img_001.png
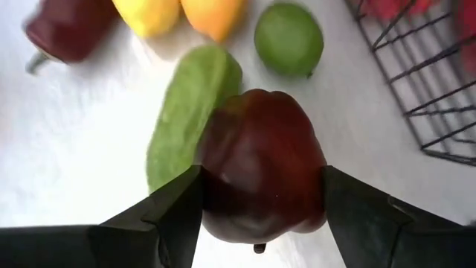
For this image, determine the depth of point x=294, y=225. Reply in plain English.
Around 98 mm.

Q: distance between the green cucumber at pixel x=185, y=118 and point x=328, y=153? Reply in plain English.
The distance is about 115 mm.

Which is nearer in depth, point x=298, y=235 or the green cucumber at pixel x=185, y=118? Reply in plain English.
The nearer one is the green cucumber at pixel x=185, y=118.

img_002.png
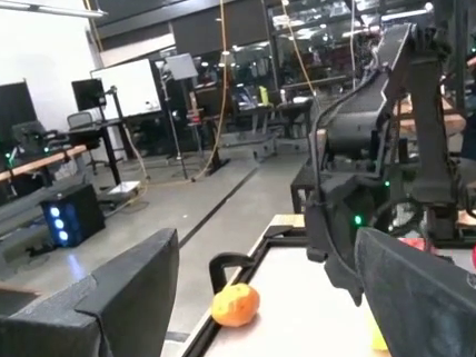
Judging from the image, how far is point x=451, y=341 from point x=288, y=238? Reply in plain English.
Straight line: 807 mm.

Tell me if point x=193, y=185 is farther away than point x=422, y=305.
yes

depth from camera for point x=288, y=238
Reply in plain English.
861 mm or so.

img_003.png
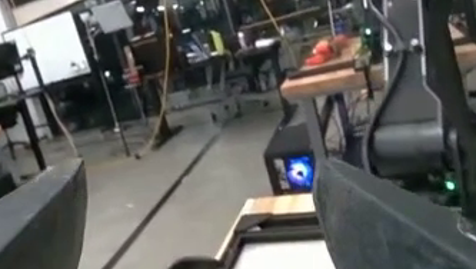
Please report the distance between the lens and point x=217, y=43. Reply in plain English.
Somewhere near 4691 mm.

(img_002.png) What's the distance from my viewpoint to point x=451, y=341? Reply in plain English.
Around 66 mm.

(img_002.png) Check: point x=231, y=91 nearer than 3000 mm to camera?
no

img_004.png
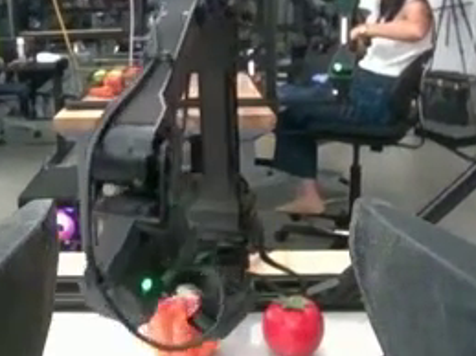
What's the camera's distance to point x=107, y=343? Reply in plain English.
731 mm or so.

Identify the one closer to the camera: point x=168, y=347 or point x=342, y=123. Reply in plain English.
Point x=168, y=347 is closer to the camera.

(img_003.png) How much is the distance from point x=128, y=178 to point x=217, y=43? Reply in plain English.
roughly 1624 mm

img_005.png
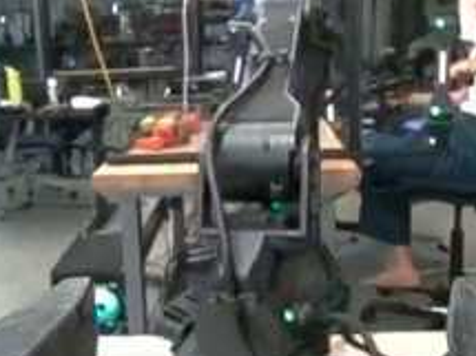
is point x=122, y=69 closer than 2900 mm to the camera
no

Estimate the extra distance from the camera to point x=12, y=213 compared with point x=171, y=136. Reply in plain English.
The gap is 2538 mm.

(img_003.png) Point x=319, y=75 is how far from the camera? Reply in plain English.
2173 mm from the camera.

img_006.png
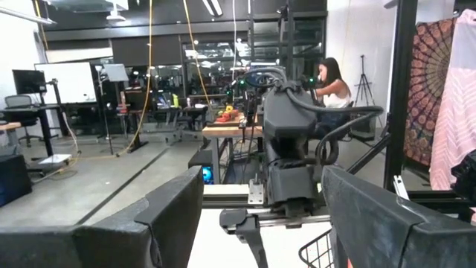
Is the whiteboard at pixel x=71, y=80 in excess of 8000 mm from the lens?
no

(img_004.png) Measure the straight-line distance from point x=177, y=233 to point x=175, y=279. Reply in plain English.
Best guess: 71 mm.

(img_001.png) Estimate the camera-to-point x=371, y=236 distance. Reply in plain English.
Estimated at 71 mm.

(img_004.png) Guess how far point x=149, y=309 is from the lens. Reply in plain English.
I'd estimate 530 mm.

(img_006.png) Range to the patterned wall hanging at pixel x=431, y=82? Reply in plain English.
It's 2760 mm away.

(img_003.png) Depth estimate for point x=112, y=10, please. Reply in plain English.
Maybe 4635 mm.

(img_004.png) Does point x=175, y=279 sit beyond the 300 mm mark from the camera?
yes

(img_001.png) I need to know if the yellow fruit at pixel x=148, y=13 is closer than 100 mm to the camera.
no

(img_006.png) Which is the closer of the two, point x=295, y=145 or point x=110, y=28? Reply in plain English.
Going with point x=295, y=145.

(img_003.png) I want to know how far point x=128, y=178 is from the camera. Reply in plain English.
4228 mm, roughly.

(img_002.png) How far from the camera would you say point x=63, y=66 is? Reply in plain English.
5114 mm from the camera.

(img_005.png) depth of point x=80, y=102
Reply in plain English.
4534 mm or so.

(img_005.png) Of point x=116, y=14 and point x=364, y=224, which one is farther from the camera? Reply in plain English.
I think point x=116, y=14.

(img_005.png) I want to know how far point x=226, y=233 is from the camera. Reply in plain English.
Depth: 486 mm.

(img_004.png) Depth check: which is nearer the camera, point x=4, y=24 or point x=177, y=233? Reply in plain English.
Point x=177, y=233 is the nearer one.

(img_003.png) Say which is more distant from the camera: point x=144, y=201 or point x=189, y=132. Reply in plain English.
Point x=189, y=132 is farther.

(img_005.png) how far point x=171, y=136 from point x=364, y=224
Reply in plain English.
942 mm or so.

